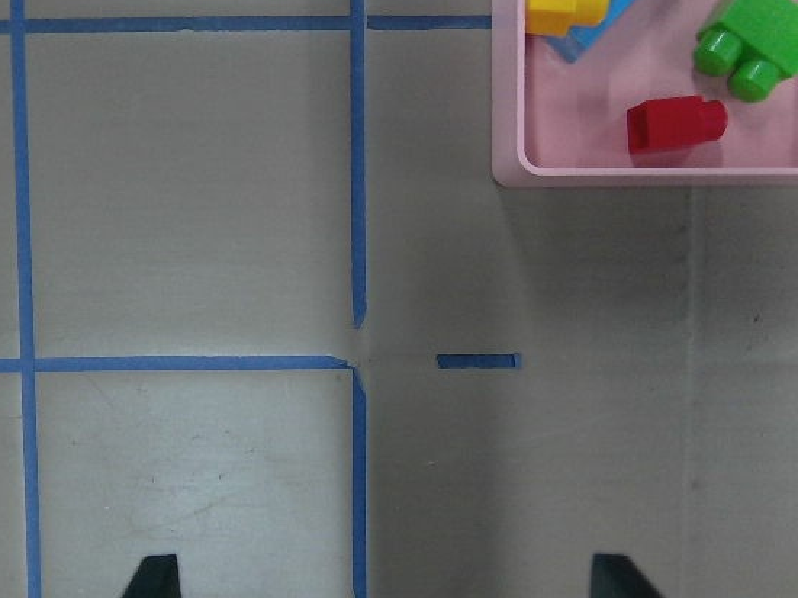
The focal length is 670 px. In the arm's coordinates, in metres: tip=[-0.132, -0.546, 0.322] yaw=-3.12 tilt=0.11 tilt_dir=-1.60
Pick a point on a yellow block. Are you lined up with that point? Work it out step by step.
Yellow block: pixel (563, 0)
Where the gripper would land: (356, 400)
Gap right in the image ≈ 0.129 m
Gap up in the image ≈ 0.249 m
Image right, in the arm's axes = (cos(yaw), sin(yaw)) = (cos(-3.12), sin(-3.12)) = (-1.000, -0.022)
Image up, in the arm's axes = (-sin(yaw), cos(yaw)) = (0.022, -1.000)
Move = gap right · image right + gap up · image up = 0.129 · (-1.000, -0.022) + 0.249 · (0.022, -1.000) = (-0.124, -0.252) m
New position = tip + move = (-0.132, -0.546) + (-0.124, -0.252) = (-0.256, -0.798) m
Length of the move = √((-0.124)² + (-0.252)²) = 0.281 m
Lined up (within 0.02 m)? 0.281 ≥ 0.02, so no
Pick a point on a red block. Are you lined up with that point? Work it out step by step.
Red block: pixel (687, 121)
Where the gripper would land: (356, 400)
Gap right in the image ≈ 0.221 m
Gap up in the image ≈ 0.184 m
Image right, in the arm's axes = (cos(yaw), sin(yaw)) = (cos(-3.12), sin(-3.12)) = (-1.000, -0.022)
Image up, in the arm's axes = (-sin(yaw), cos(yaw)) = (0.022, -1.000)
Move = gap right · image right + gap up · image up = 0.221 · (-1.000, -0.022) + 0.184 · (0.022, -1.000) = (-0.217, -0.189) m
New position = tip + move = (-0.132, -0.546) + (-0.217, -0.189) = (-0.349, -0.735) m
Length of the move = √((-0.217)² + (-0.189)²) = 0.288 m
Lined up (within 0.02 m)? 0.288 ≥ 0.02, so no
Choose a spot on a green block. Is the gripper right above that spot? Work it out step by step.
Green block: pixel (747, 41)
Where the gripper would land: (356, 400)
Gap right in the image ≈ 0.260 m
Gap up in the image ≈ 0.234 m
Image right, in the arm's axes = (cos(yaw), sin(yaw)) = (cos(-3.12), sin(-3.12)) = (-1.000, -0.022)
Image up, in the arm's axes = (-sin(yaw), cos(yaw)) = (0.022, -1.000)
Move = gap right · image right + gap up · image up = 0.260 · (-1.000, -0.022) + 0.234 · (0.022, -1.000) = (-0.255, -0.240) m
New position = tip + move = (-0.132, -0.546) + (-0.255, -0.240) = (-0.387, -0.786) m
Length of the move = √((-0.255)² + (-0.240)²) = 0.350 m
Lined up (within 0.02 m)? 0.350 ≥ 0.02, so no
